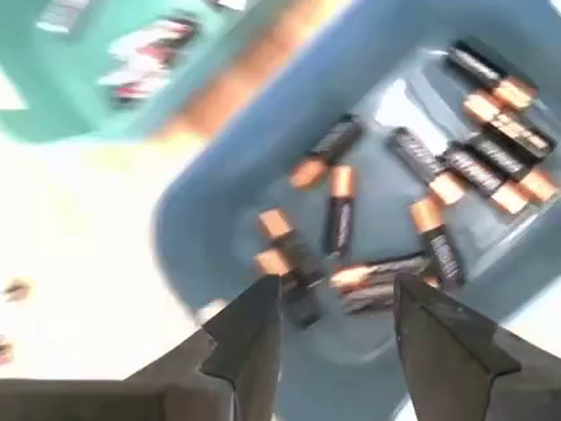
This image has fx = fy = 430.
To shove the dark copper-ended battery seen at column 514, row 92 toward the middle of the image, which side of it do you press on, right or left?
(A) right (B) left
A

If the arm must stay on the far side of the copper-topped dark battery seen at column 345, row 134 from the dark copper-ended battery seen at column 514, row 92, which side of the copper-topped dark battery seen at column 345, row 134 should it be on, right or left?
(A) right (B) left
B

